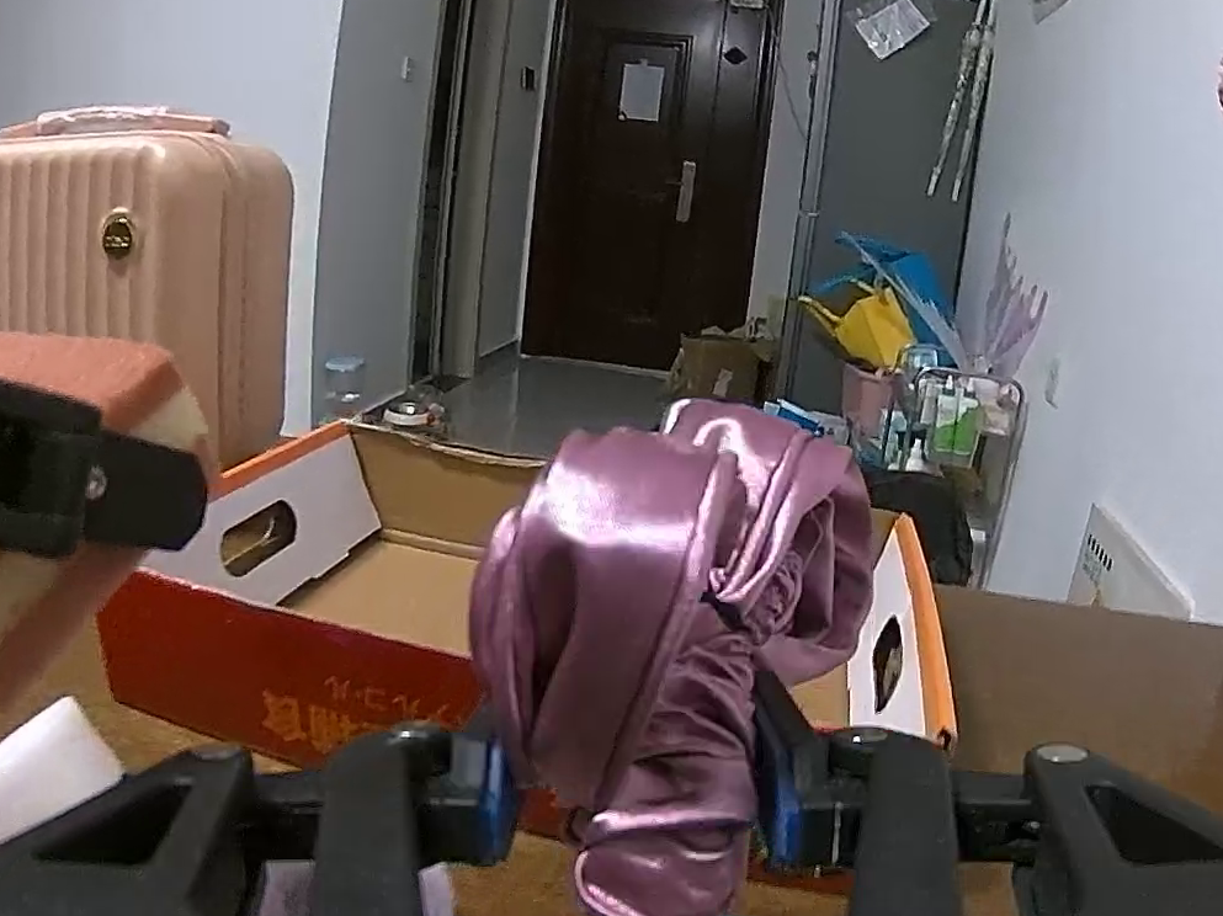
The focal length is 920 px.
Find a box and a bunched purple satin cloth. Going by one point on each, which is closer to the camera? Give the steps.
Box: pixel (404, 562), depth ≈ 51.1 cm
Bunched purple satin cloth: pixel (660, 597), depth ≈ 9.8 cm
Depths: 9.8 < 51.1
Closer to the camera: bunched purple satin cloth
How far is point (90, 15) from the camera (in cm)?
250.1
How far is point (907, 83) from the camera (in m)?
2.67
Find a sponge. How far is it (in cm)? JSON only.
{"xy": [20, 586], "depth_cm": 12.4}
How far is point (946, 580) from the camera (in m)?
1.13
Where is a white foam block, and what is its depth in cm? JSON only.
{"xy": [32, 770], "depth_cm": 22.2}
